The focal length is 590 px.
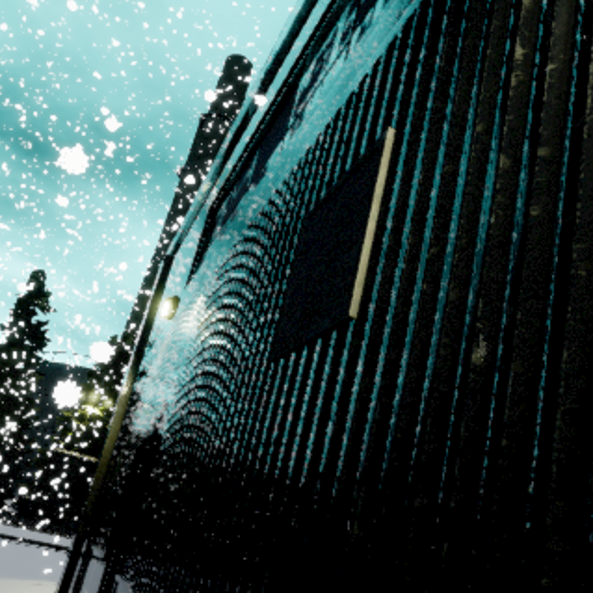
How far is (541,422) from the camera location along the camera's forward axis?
139cm

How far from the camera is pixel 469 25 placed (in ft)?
8.63

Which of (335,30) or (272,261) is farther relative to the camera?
(335,30)

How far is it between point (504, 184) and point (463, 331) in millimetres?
478

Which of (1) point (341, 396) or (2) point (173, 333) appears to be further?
(2) point (173, 333)

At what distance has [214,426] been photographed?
4276 millimetres

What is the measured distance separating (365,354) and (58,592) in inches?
408

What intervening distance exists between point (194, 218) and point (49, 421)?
150ft

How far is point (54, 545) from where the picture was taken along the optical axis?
2665cm

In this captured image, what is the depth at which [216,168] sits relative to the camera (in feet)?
31.6

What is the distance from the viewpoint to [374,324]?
94.8 inches

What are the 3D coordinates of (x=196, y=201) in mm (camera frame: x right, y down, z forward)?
(-1819, -1669, 10812)

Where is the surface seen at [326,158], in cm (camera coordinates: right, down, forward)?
(18, -88, 400)

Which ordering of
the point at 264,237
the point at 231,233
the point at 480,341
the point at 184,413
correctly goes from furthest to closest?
the point at 231,233 → the point at 184,413 → the point at 264,237 → the point at 480,341

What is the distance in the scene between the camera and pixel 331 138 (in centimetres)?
405

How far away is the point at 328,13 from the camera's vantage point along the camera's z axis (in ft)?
19.7

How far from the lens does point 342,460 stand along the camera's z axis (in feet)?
7.29

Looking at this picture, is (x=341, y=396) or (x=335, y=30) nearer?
(x=341, y=396)

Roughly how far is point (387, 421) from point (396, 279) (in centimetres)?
60

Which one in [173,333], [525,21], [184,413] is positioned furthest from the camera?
[173,333]

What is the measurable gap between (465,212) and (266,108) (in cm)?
571

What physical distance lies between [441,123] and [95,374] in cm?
4655

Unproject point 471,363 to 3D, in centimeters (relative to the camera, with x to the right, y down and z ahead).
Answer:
(50, 20, 172)
